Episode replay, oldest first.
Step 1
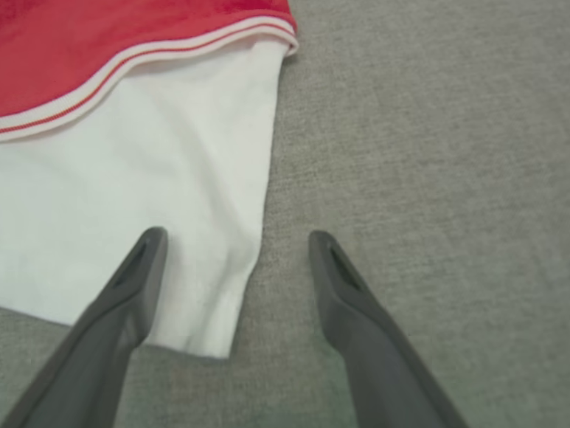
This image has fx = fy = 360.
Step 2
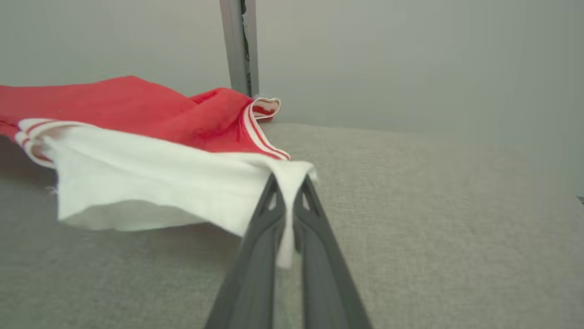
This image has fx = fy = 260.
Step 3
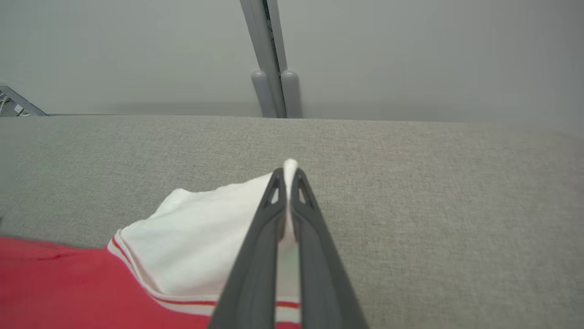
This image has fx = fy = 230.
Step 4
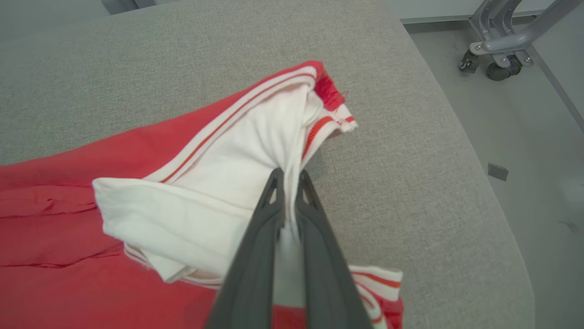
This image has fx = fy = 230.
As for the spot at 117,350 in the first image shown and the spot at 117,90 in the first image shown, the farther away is the spot at 117,90 in the first image shown.
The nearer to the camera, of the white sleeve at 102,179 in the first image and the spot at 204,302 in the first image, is the spot at 204,302 in the first image.
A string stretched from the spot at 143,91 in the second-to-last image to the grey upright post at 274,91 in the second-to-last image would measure 38.1 centimetres.
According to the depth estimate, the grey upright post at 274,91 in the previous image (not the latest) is 54.6 centimetres from the camera.
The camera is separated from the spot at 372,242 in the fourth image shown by 17.9 centimetres.
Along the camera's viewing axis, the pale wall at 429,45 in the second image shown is 46.1 centimetres out.
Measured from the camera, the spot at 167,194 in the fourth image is 13.9 centimetres away.
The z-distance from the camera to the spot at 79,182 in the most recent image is 17.7 centimetres.
